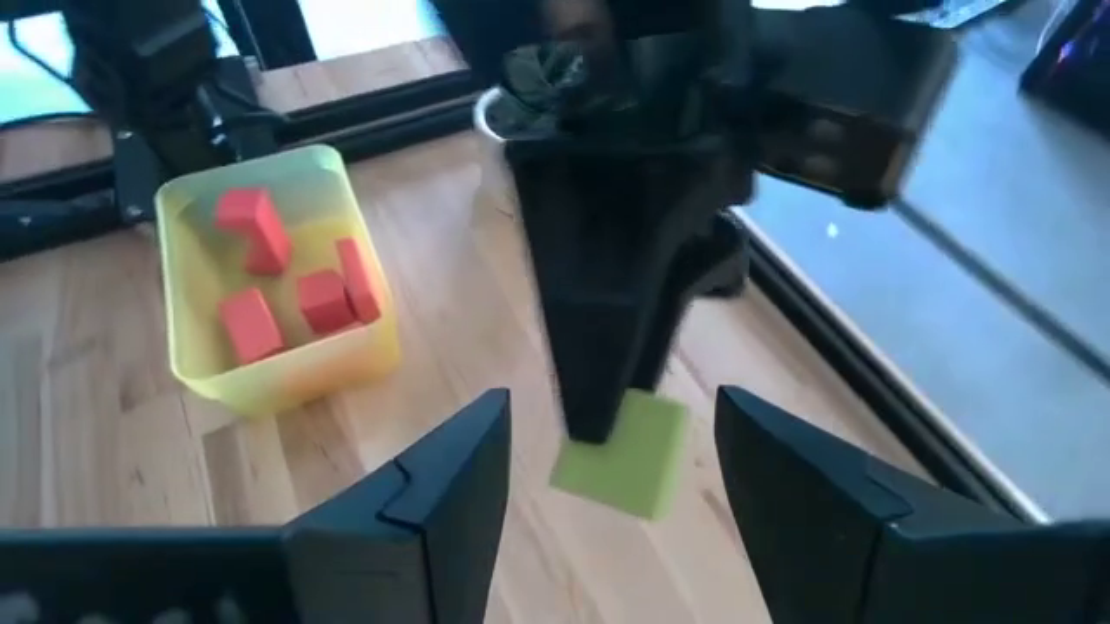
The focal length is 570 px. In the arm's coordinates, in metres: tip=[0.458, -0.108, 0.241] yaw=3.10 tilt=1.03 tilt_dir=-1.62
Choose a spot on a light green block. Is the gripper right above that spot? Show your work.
Light green block: at (618, 474)
Where the gripper would land: (600, 514)
Error right in the image: about 0.006 m
Error up in the image: about 0.010 m
Image right, in the arm's axes = (cos(yaw), sin(yaw)) = (cos(3.10), sin(3.10)) = (-0.999, 0.042)
Image up, in the arm's axes = (-sin(yaw), cos(yaw)) = (-0.042, -0.999)
Move = error right * image right + error up * image up = 0.006 * (-0.999, 0.042) + 0.010 * (-0.042, -0.999) = (-0.006, -0.010) m
New position = tip + move = (0.458, -0.108) + (-0.006, -0.010) = (0.452, -0.118) m
Distance to move = sqrt((-0.006)^2 + (-0.010)^2) = 0.012 m
Lined up (within 0.02 m)? 0.012 < 0.02, so yes
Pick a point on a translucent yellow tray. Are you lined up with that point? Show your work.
Translucent yellow tray: at (318, 366)
Where the gripper would land: (600, 514)
Error right in the image: about -0.160 m
Error up in the image: about 0.137 m
Image right, in the arm's axes = (cos(yaw), sin(yaw)) = (cos(3.10), sin(3.10)) = (-0.999, 0.042)
Image up, in the arm's axes = (-sin(yaw), cos(yaw)) = (-0.042, -0.999)
Move = error right * image right + error up * image up = -0.160 * (-0.999, 0.042) + 0.137 * (-0.042, -0.999) = (0.154, -0.144) m
New position = tip + move = (0.458, -0.108) + (0.154, -0.144) = (0.612, -0.252) m
Distance to move = sqrt(0.154^2 + (-0.144)^2) = 0.211 m
Lined up (within 0.02 m)? 0.211 >= 0.02, so no
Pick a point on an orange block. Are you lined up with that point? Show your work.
Orange block: at (252, 330)
Where the gripper would land: (600, 514)
Error right in the image: about -0.224 m
Error up in the image: about 0.180 m
Image right, in the arm's axes = (cos(yaw), sin(yaw)) = (cos(3.10), sin(3.10)) = (-0.999, 0.042)
Image up, in the arm's axes = (-sin(yaw), cos(yaw)) = (-0.042, -0.999)
Move = error right * image right + error up * image up = -0.224 * (-0.999, 0.042) + 0.180 * (-0.042, -0.999) = (0.216, -0.189) m
New position = tip + move = (0.458, -0.108) + (0.216, -0.189) = (0.674, -0.297) m
Distance to move = sqrt(0.216^2 + (-0.189)^2) = 0.287 m
Lined up (within 0.02 m)? 0.287 >= 0.02, so no
